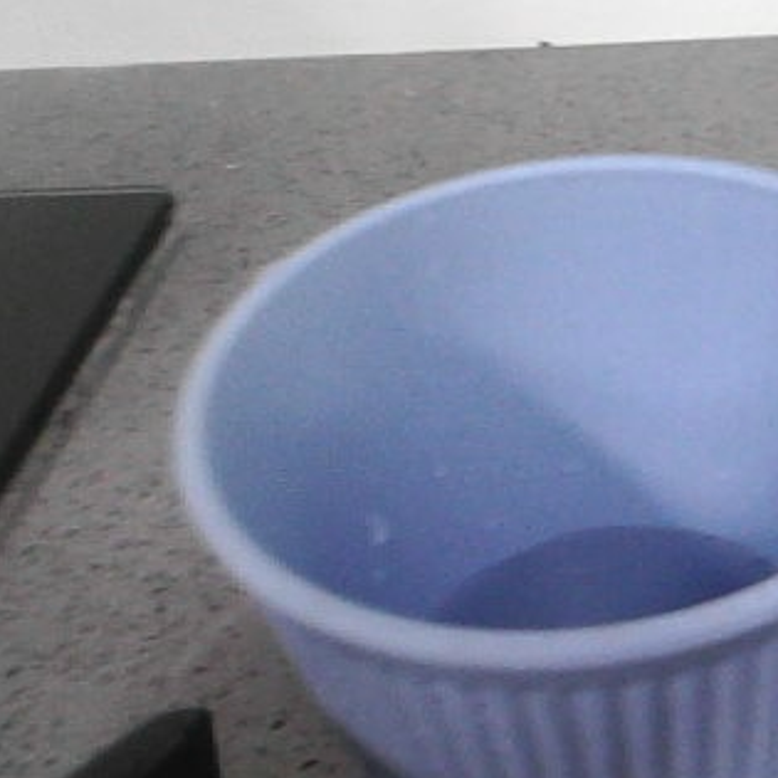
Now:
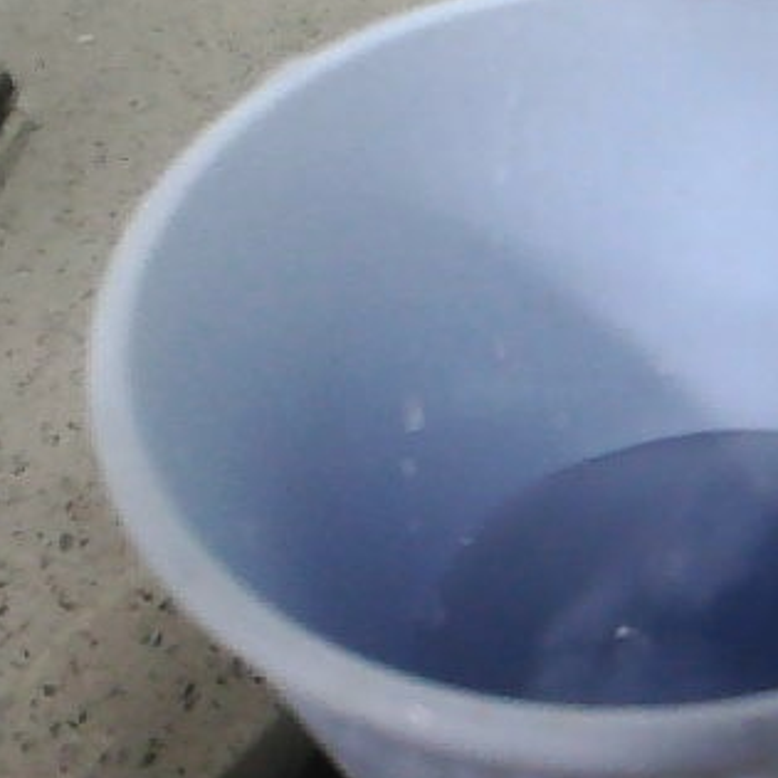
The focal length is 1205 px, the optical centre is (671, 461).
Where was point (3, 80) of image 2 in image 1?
[165, 198]
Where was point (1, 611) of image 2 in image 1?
[159, 610]
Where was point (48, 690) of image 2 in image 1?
[197, 670]
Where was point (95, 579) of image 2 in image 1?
[235, 586]
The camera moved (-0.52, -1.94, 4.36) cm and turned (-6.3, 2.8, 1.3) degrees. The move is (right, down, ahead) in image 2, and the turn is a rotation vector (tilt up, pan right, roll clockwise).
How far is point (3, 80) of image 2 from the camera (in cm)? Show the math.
Match in image 1: (165, 198)
Lens distortion: too large to triangulate
Estimated depth ≈ 30.5 cm
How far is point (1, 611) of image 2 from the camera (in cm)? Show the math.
Match in image 1: (159, 610)
Lens distortion: small
With the camera's turn undone = (159, 610) rotated by (6.3, -2.8, -1.3) degrees = (95, 491)
Disparity in y = 491 - 611 = -120 px
Pixels from centre = 491 - 461 = 30 px
Depth = (focal length × move down - pixels from centre × move ahead) / disparity = (1205 × (-1.94) - 30 × 4.36) / (-120) = (-2337.7 - 130.8) / (-120) = -2468.5 / (-120) = 20.6 cm
